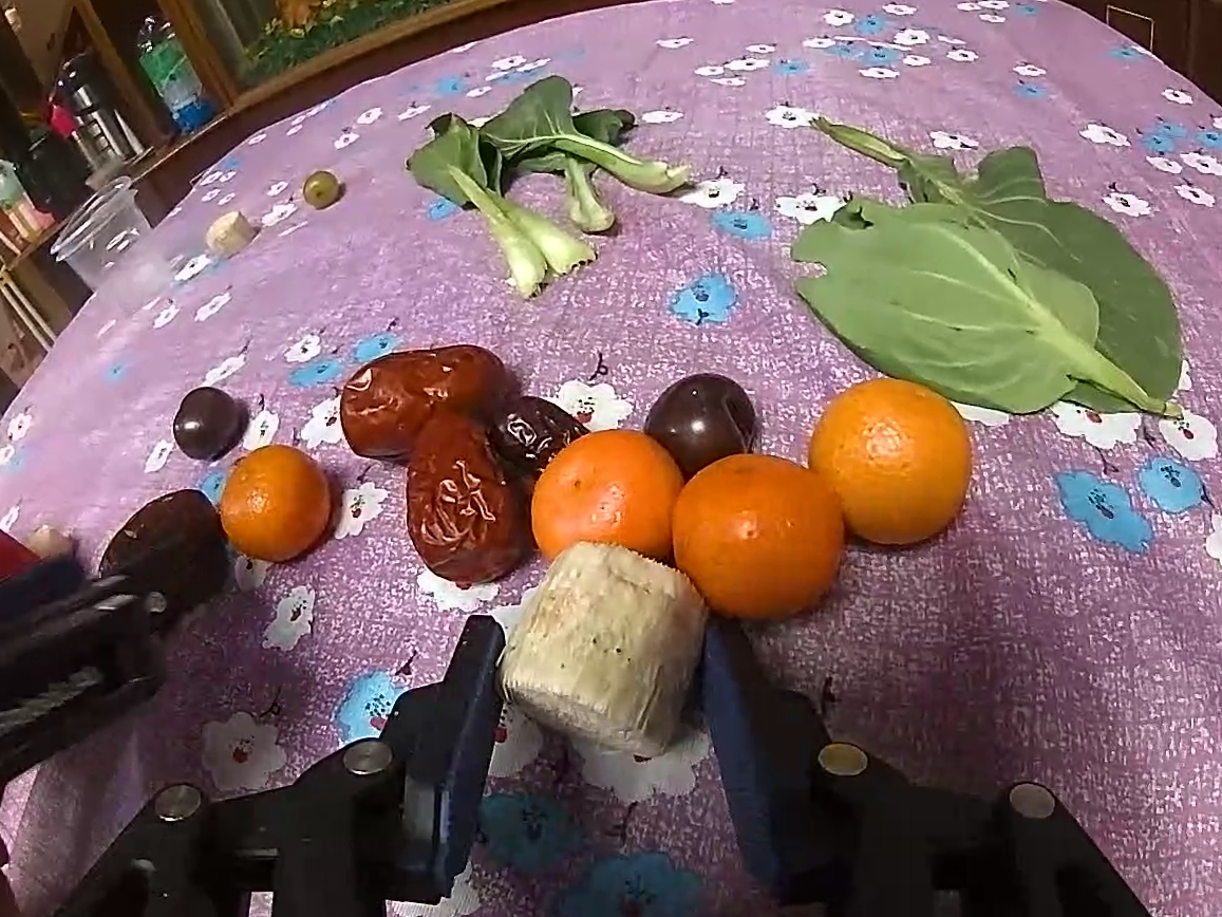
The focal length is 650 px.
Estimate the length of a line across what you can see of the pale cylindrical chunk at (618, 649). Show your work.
True span ≈ 3.3 cm
Edges: (513, 625), (698, 667)
Apparent span = √((698 - 513)² + (667 - 625)²) = 190 px
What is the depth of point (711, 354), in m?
0.180
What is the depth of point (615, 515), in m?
0.126
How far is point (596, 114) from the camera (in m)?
0.297
